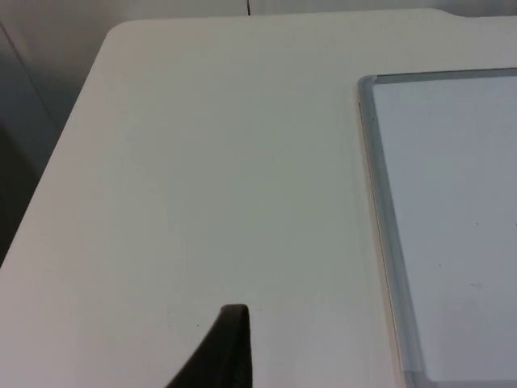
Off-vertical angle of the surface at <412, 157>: 89°
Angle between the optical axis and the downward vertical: 42°
